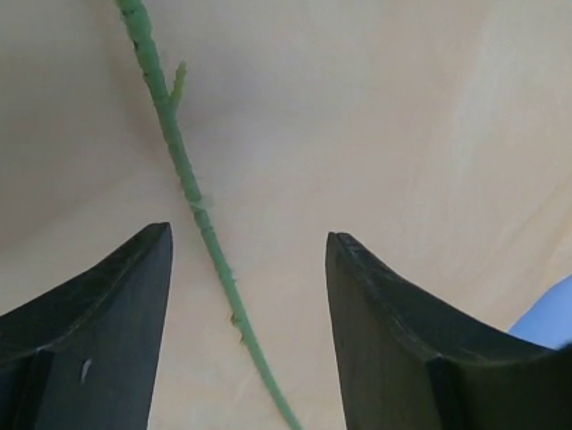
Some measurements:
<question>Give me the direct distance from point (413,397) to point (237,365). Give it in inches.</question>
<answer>7.9 in</answer>
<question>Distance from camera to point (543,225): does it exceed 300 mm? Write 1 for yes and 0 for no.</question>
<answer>1</answer>
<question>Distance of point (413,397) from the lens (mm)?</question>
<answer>70 mm</answer>
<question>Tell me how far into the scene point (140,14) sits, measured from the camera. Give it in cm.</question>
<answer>13.9 cm</answer>
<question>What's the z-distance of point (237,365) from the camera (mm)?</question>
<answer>262 mm</answer>
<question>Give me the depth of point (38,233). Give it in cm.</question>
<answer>15.1 cm</answer>
